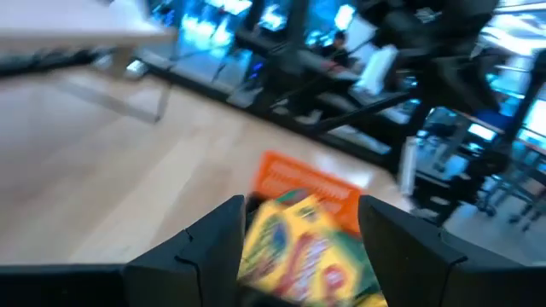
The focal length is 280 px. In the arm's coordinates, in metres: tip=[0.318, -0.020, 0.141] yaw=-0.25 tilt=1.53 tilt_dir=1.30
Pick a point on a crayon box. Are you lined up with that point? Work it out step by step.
Crayon box: at (299, 251)
Where the gripper would land if lowered straight down: below the picture
Gap right in the picture ≈ 0.049 m
Gap up in the picture ≈ 0.091 m
Picture right, in the arm's axes = (cos(yaw), sin(yaw)) = (cos(-0.25), sin(-0.25)) = (0.969, -0.247)
Picture up, in the arm's axes = (-sin(yaw), cos(yaw)) = (0.247, 0.969)
Move = gap right × picture right + gap up × picture up = 0.049 × (0.969, -0.247) + 0.091 × (0.247, 0.969) = (0.070, 0.076) m
Goal = tip + move = (0.318, -0.020) + (0.070, 0.076) = (0.388, 0.056) m
Distance to move = √(0.070² + 0.076²) = 0.103 m
Lined up (within 0.02 m)? 0.103 ≥ 0.02, so no
